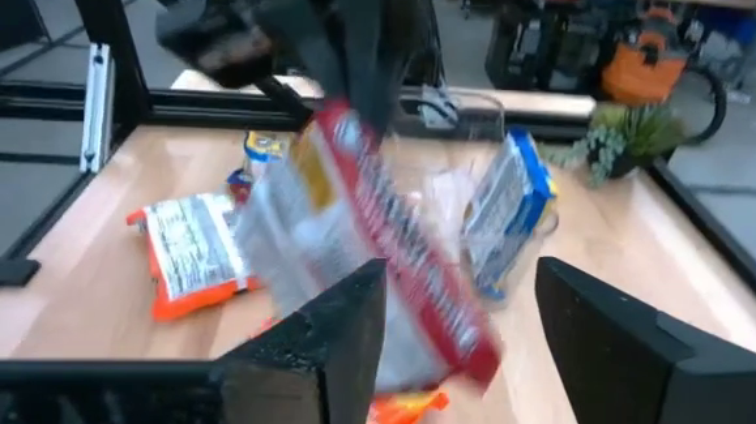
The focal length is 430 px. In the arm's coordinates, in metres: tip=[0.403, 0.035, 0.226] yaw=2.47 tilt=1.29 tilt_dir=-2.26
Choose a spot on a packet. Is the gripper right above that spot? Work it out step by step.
Packet: at (196, 262)
Where the gripper would land: (454, 309)
Gap right in the picture ≈ -0.188 m
Gap up in the picture ≈ 0.179 m
Picture right, in the arm's axes = (cos(yaw), sin(yaw)) = (cos(2.47), sin(2.47)) = (-0.783, 0.622)
Picture up, in the arm's axes = (-sin(yaw), cos(yaw)) = (-0.622, -0.783)
Move = gap right × picture right + gap up × picture up = -0.188 × (-0.783, 0.622) + 0.179 × (-0.622, -0.783) = (0.036, -0.257) m
Goal = tip + move = (0.403, 0.035) + (0.036, -0.257) = (0.439, -0.222) m
Length of the move = √(0.036² + (-0.257)²) = 0.260 m
Lined up (within 0.02 m)? 0.260 ≥ 0.02, so no
